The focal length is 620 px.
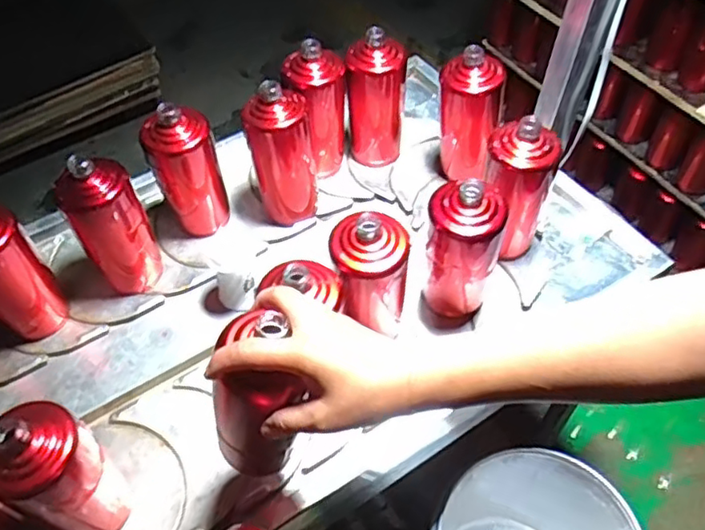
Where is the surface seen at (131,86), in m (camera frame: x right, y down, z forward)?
(-0.722, -0.583, 2.031)

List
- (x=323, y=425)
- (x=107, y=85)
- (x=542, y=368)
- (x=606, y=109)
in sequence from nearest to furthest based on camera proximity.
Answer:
(x=542, y=368) < (x=323, y=425) < (x=606, y=109) < (x=107, y=85)

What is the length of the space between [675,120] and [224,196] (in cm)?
111.5

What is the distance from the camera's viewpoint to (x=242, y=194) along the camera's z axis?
0.909m

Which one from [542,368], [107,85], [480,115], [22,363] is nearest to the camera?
[542,368]

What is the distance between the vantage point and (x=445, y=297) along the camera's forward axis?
30.47 inches

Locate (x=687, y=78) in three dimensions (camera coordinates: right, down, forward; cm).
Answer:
(69.3, -38.5, 129.2)

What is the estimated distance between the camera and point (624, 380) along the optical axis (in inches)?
14.70

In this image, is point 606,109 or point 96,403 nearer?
point 96,403

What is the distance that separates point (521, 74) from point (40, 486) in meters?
1.600

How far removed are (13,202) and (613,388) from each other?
7.650 feet

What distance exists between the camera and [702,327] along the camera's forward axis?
35.2 cm

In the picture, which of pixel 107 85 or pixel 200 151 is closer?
pixel 200 151

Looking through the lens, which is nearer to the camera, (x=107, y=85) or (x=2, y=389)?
(x=2, y=389)

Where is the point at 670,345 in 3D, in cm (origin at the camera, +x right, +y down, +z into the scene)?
(18.2, 4.6, 35.9)

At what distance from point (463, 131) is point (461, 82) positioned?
0.383 ft

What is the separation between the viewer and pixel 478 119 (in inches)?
34.73

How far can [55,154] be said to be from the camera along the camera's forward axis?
2.145 metres

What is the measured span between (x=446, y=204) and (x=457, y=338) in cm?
19.7

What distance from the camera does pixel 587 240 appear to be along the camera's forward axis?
2.796ft

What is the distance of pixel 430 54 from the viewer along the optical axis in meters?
2.277

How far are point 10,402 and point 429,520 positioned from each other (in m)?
0.863

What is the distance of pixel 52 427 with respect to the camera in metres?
0.528
